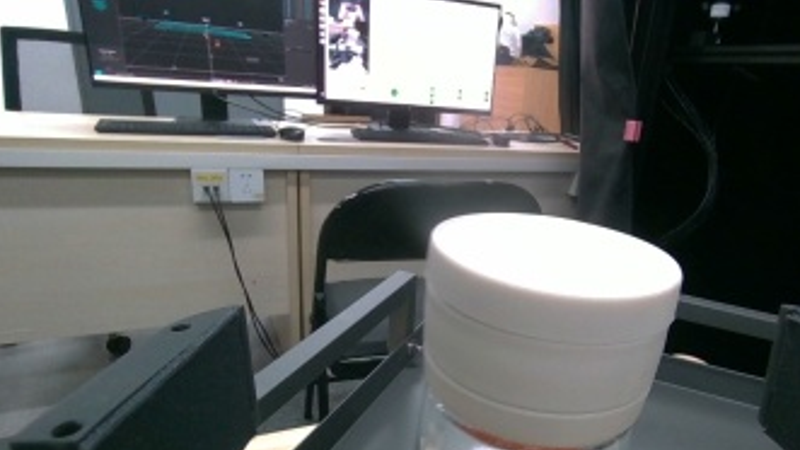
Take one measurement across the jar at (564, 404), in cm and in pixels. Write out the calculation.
Real size ≈ 4.9 cm
Endpoints: (428, 391), (640, 412)
Size in the image = sqrt((640 - 428)^2 + (412 - 391)^2) = 213 px
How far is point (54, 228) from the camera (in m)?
1.210
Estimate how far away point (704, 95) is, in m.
1.399
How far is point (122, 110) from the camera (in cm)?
173.6
